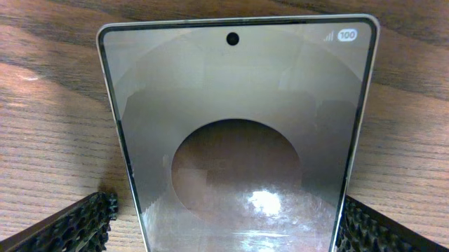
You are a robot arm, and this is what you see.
how far up or down should you move the gripper, in its own frame, to line up on the phone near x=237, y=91? Answer in a sentence. Answer: Shift 5.1 cm up to line up.
In which direction and by how much should the end effector translate sideways to align with the phone? Tell me briefly. Answer: Roughly 0.4 cm to the right.
